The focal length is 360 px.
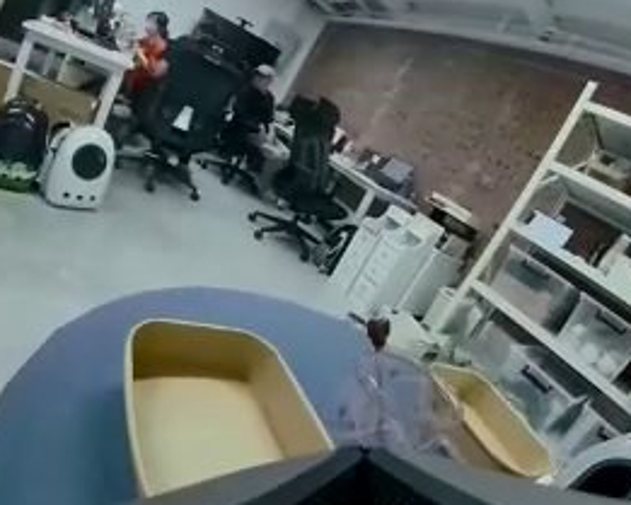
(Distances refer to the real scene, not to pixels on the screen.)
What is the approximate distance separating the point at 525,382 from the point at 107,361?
185.1 cm

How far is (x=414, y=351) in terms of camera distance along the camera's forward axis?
2063 mm

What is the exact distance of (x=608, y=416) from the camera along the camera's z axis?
1.485 meters

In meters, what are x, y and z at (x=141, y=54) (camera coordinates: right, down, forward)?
(-1.478, -1.660, 2.794)

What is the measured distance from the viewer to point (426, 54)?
3.556m

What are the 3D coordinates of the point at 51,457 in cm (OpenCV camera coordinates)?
(-14.7, 10.9, 16.3)

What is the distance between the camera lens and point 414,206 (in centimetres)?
309.8

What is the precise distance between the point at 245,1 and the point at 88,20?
2751 mm

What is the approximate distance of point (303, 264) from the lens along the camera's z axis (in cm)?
266.2

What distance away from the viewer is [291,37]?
483.8 cm

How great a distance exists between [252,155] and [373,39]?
218.9cm

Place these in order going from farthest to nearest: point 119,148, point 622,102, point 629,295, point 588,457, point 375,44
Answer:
point 375,44
point 119,148
point 622,102
point 629,295
point 588,457

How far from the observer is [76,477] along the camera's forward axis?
0.161 m

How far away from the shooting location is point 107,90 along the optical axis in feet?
5.803

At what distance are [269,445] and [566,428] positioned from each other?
73.55 inches

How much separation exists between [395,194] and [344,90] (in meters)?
2.118

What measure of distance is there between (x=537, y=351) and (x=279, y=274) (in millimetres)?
1617

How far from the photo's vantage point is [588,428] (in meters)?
1.323

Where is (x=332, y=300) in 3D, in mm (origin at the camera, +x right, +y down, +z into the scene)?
(106, 308, 2321)

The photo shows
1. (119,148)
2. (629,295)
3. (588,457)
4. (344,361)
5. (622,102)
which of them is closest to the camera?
(588,457)

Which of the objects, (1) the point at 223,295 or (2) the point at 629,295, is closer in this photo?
(1) the point at 223,295

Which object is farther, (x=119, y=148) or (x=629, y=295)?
(x=119, y=148)
